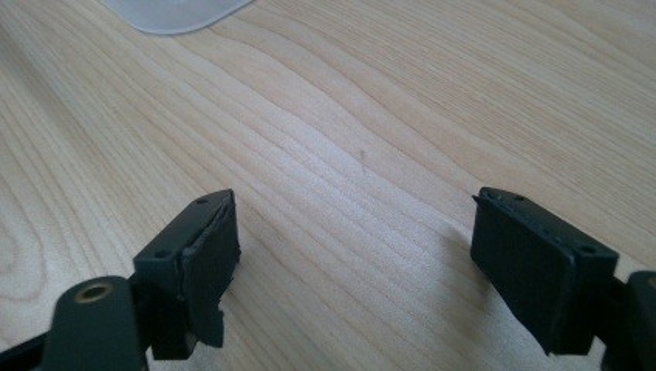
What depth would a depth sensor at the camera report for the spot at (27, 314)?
about 9.6 cm
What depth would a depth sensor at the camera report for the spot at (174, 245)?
about 6.3 cm
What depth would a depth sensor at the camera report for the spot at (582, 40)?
about 15.4 cm
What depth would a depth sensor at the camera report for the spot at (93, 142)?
about 12.5 cm
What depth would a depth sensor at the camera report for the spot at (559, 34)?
about 15.6 cm
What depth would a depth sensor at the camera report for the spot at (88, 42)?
about 15.4 cm
